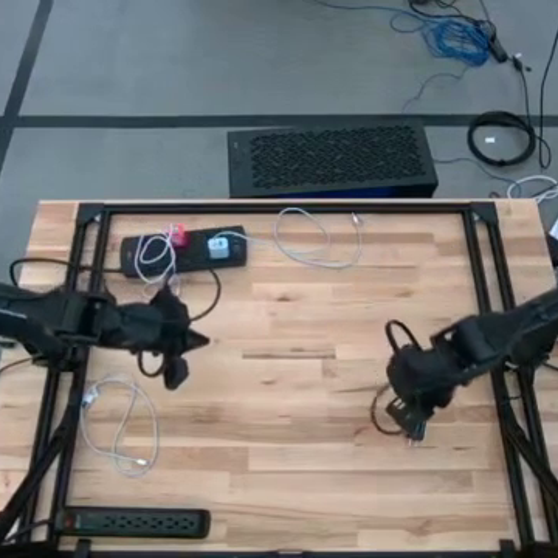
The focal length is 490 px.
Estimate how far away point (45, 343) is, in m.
0.88
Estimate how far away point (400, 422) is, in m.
0.80
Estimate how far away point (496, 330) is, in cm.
69.1
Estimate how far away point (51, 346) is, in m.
0.90
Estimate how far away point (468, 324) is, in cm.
70.4
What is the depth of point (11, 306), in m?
0.73
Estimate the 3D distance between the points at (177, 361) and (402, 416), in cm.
37.6
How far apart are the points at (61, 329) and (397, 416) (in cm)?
54.1
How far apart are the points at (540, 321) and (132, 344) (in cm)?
61.6
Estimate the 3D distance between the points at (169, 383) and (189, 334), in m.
0.11
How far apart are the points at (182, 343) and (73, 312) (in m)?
0.19
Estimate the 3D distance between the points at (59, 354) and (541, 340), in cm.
86.3
